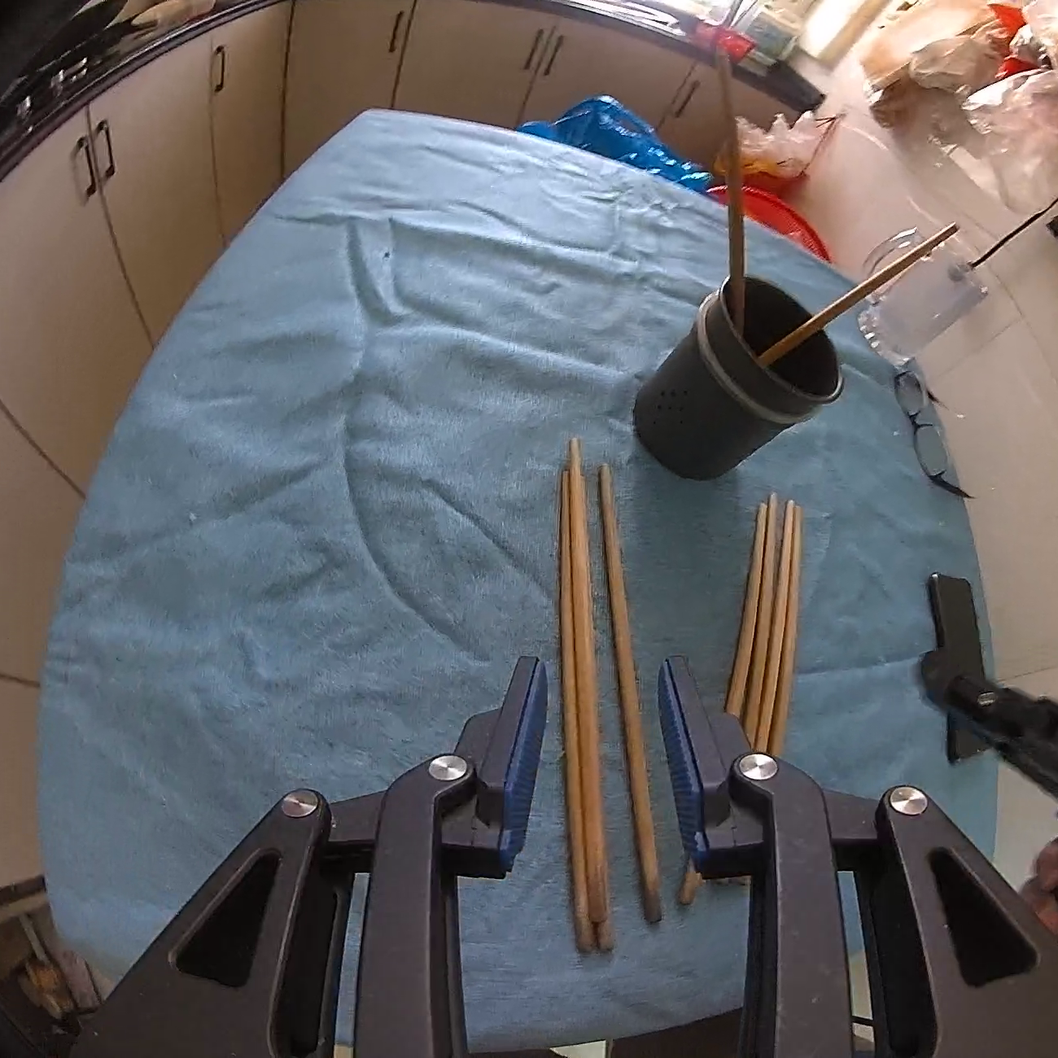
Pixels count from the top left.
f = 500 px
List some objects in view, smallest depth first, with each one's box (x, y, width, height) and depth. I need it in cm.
1. wooden chopstick: [558, 470, 38, 481]; 17.5 cm
2. wooden chopstick: [758, 223, 201, 144]; 23.7 cm
3. dark gray cup: [634, 278, 209, 201]; 23.9 cm
4. wooden chopstick: [752, 501, 45, 252]; 24.3 cm
5. wooden chopstick: [725, 502, 42, 217]; 24.7 cm
6. wooden chopstick: [743, 493, 35, 251]; 26.0 cm
7. clear glass mug: [859, 229, 129, 137]; 44.6 cm
8. eyeglasses: [894, 369, 79, 130]; 45.8 cm
9. blue plastic bag: [518, 96, 194, 97]; 62.9 cm
10. white plastic bag: [737, 111, 95, 68]; 83.7 cm

